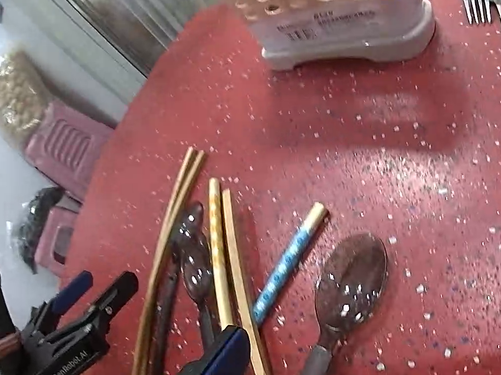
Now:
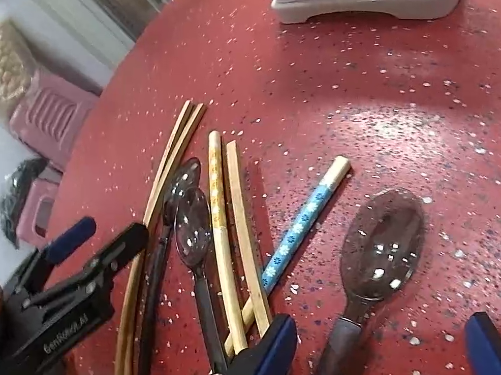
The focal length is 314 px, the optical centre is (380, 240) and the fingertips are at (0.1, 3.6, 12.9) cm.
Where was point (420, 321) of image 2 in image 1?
[385, 349]
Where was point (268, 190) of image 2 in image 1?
[259, 233]
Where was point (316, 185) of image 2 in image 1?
[298, 230]
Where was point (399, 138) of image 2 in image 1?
[370, 183]
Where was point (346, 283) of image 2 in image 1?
[320, 316]
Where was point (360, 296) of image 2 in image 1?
[332, 327]
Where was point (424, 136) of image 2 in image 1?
[392, 180]
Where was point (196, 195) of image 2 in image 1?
[199, 237]
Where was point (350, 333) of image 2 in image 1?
[323, 359]
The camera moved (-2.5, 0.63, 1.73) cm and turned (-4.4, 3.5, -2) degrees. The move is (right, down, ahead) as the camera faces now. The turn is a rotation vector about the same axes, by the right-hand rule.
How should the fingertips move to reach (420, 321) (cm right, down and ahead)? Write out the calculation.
Match in image 1: (385, 349)
Lens distortion: small
Without the rotation = (385, 349) rotated by (4.4, -3.5, 2) degrees = (363, 323)
Shift in x = 363 − 420 = -57 px
Pixels from centre = 363 − 380 = -17 px
Depth = (focal length × move right − pixels from centre × move ahead) ÷ shift = (314 × (-2.5) − (-17) × 1.73) ÷ (-57) = (-785 − (-29.41)) ÷ (-57) = -755.59 ÷ (-57) = 13.3 cm
Right of the camera ≈ 1.7 cm
Down from the camera ≈ 3.6 cm
Offset = (right, down, depth) − fingertips = (1.7, 3.6, 13.3) − (0.1, 3.6, 12.9) = (1.6, 0.0, 0.4) cm
Would closing now pinch that exact spot? yes
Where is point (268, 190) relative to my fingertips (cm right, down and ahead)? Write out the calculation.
Match in image 1: (259, 233)
Lens distortion: small
Without the rotation = (259, 233) rotated by (4.4, -3.5, 2) degrees = (236, 204)
Shift in x = 236 − 268 = -32 px
Pixels from centre = 236 − 380 = -144 px
Depth = (focal length × move right − pixels from centre × move ahead) ÷ shift = (314 × (-2.5) − (-144) × 1.73) ÷ (-32) = (-785 − (-249.12)) ÷ (-32) = -535.88 ÷ (-32) = 16.7 cm
Right of the camera ≈ -6.3 cm
Down from the camera ≈ -2.8 cm
Offset = (right, down, depth) − fingertips = (-6.3, -2.8, 16.7) − (0.1, 3.6, 12.9) = (-6.4, -6.4, 3.8) cm
Would closing now pinch that exact spot? no
